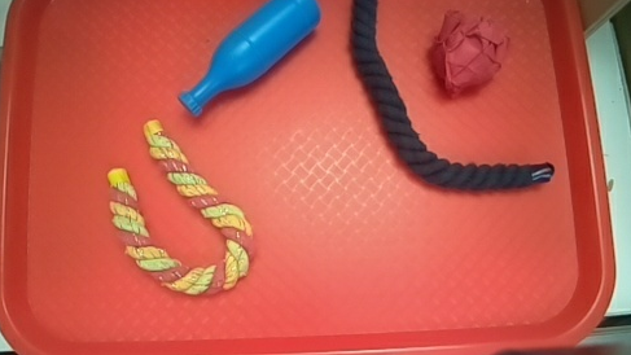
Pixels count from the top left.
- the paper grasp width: 1.9 inches
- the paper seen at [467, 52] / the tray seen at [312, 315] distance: 8.1 inches
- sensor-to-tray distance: 11.2 inches
